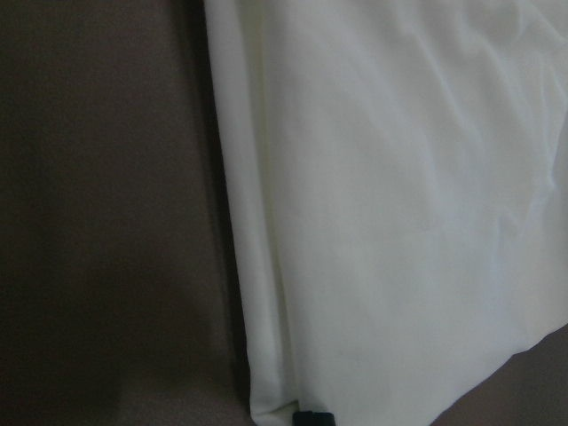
Compare the depth of the spot at pixel [164, 106] and the spot at pixel [527, 121]; which is closer to the camera?
The spot at pixel [164, 106].
Give me the depth of the spot at pixel [552, 142]. Use centimetres.
28.1 cm.
I want to know how far the spot at pixel [241, 83] is from the camera. Use centimetres.
13.9 cm.
For this image, determine the depth of the spot at pixel [512, 390]. Use centimetres.
27.5 cm.
How far is the spot at pixel [253, 236] from where the picture was taken? Use centimetres.
14.4 cm.
More than 5 cm between the camera and the spot at pixel [92, 326]?
Yep.
